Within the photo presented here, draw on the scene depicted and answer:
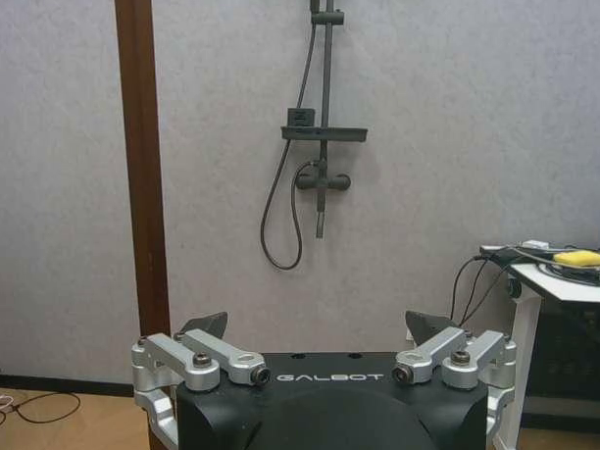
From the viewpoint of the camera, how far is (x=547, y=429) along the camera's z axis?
1.517m

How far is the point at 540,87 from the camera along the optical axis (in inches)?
51.15

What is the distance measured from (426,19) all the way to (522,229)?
808 mm

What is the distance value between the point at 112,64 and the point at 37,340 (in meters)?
1.207

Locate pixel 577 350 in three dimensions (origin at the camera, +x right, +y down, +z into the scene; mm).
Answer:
(916, 414, 1258)

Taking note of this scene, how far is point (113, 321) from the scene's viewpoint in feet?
5.239

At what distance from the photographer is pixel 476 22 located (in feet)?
4.183

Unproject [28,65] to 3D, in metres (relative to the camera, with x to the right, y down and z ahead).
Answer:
(-1.007, -0.594, 1.423)

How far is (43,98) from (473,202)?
1.639 m

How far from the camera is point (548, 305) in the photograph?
122.9 cm

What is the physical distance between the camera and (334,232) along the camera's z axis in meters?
1.449

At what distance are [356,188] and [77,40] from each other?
1.144 metres

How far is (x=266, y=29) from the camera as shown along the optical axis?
1.329m

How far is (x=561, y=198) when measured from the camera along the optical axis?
4.475 ft

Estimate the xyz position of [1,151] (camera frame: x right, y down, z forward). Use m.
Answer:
(-1.170, -0.288, 1.495)

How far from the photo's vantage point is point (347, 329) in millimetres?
1521

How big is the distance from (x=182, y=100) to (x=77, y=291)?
90.3cm

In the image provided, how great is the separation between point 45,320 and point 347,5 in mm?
1724
